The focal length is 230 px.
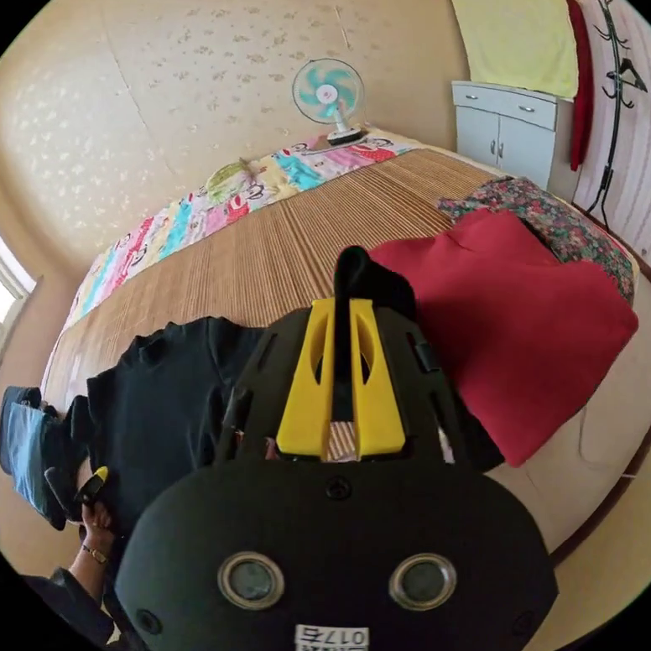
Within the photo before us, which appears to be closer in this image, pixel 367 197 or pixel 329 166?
pixel 367 197

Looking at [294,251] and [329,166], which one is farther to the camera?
[329,166]

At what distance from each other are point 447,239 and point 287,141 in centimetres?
165.3

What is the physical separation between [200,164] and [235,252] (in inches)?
47.99

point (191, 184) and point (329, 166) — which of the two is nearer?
point (329, 166)

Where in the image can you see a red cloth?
(514,333)

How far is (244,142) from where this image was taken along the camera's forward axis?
1.291 m

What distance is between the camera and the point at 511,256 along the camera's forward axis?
227 mm

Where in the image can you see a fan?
[327,93]

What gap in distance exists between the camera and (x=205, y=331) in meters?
0.534

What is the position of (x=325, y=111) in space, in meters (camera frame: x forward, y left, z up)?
(1.100, 0.013, 1.330)

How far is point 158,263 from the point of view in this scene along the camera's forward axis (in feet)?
2.941

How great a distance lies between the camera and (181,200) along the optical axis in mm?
1391

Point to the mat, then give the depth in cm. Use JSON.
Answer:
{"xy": [313, 231], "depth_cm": 68.6}

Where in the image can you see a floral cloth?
[557,222]

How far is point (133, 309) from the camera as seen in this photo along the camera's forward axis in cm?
75.1

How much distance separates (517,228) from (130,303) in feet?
3.955

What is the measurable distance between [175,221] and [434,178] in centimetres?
142.0

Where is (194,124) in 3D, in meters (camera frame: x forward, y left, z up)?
(1.081, 0.914, 1.331)

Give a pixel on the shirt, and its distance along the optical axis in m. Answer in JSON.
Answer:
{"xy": [161, 399], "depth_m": 0.464}

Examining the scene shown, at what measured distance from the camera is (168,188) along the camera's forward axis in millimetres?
1348

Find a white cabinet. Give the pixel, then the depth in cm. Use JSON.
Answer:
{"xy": [514, 132], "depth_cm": 98.4}

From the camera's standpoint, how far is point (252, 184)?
112.1 centimetres
